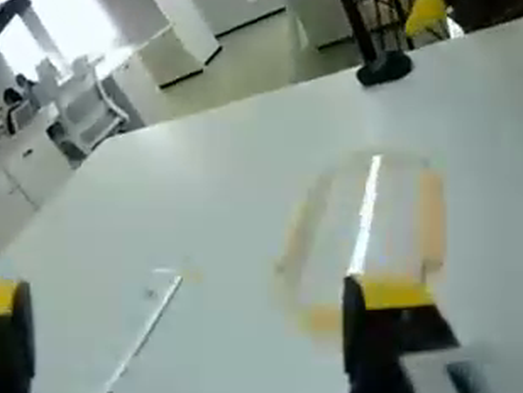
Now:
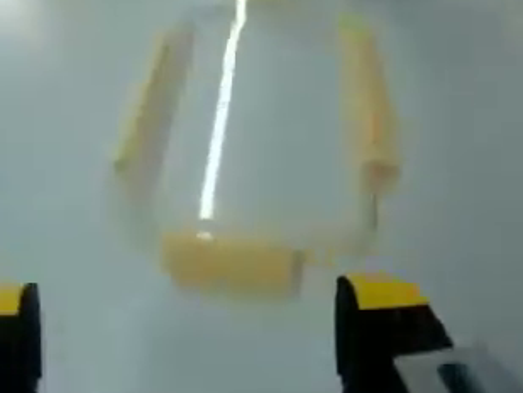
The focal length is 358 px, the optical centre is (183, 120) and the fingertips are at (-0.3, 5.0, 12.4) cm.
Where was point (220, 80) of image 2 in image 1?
[359, 210]
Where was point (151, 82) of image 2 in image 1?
[303, 210]
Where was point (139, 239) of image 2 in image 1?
[291, 316]
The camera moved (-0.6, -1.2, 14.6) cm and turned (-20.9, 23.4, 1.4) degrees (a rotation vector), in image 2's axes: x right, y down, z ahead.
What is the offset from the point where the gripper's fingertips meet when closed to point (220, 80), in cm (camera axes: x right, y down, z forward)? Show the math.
Match in image 1: (359, 210)
Lens distortion: too large to triangulate
Depth ≈ 24.0 cm
Right of the camera = (x - centre x) * depth / focal length = (220 - 183) * 24.0 / 358 = 2.5 cm
Down from the camera = (y - centre y) * depth / focal length = (80 - 120) * 24.0 / 358 = -2.7 cm
From the fingertips = (right, down, depth) - fingertips = (2.5, -2.7, 24.0) - (-0.3, 5.0, 12.4) = (2.8, -7.7, 11.6) cm
Would closing now pinch that exact spot? no
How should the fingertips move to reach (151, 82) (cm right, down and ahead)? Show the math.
Match in image 1: (303, 210)
Lens distortion: small
Without the rotation = (303, 210) rotated by (20.9, -23.4, -1.4) degrees = (151, 74)
Disparity in y = 74 - 82 = -8 px, too small to triangulate
Depth ≈ 26.1 cm
Right of the camera = (x - centre x) * depth / focal length = (151 - 183) * 26.1 / 358 = -2.3 cm
Down from the camera = (y - centre y) * depth / focal length = (82 - 120) * 26.1 / 358 = -2.8 cm
From the fingertips = (right, down, depth) - fingertips = (-2.3, -2.8, 26.1) - (-0.3, 5.0, 12.4) = (-2.0, -7.8, 13.7) cm
Would closing now pinch that exact spot? no
